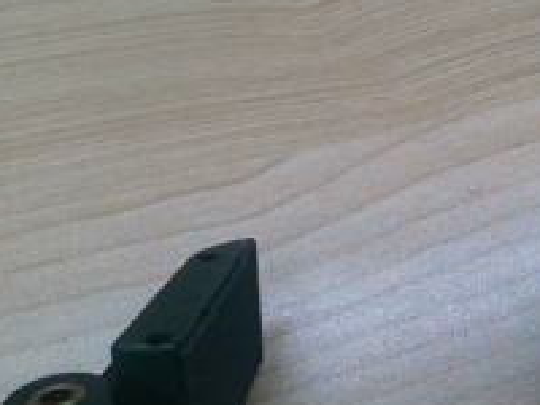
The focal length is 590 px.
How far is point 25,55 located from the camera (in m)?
0.17

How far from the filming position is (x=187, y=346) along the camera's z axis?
69mm

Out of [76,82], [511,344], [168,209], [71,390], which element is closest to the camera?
[71,390]

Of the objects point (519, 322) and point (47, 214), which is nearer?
point (519, 322)

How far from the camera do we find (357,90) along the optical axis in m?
0.15

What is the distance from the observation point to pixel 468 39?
0.15 meters

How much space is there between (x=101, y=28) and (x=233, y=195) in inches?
2.61

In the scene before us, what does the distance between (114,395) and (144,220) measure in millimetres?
66

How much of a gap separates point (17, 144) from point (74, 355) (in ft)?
0.19

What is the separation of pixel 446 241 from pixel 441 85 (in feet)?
0.15

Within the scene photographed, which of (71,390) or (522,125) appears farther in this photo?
(522,125)

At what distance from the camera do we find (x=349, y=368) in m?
0.11

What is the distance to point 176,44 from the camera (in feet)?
0.53

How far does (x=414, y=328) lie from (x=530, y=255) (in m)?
0.03

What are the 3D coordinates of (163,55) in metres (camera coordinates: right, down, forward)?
(-0.026, -0.037, 0.160)

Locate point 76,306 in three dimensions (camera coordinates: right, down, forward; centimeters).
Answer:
(-3.8, 2.1, 12.4)

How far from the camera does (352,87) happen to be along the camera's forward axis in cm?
14.7

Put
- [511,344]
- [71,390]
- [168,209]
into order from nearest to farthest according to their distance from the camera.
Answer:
1. [71,390]
2. [511,344]
3. [168,209]

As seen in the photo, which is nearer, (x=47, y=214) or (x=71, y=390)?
(x=71, y=390)

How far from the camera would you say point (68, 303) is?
125 mm

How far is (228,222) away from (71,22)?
78mm

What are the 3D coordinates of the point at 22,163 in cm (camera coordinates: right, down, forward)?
(-5.5, -0.8, 14.6)

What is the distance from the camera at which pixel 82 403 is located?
67mm
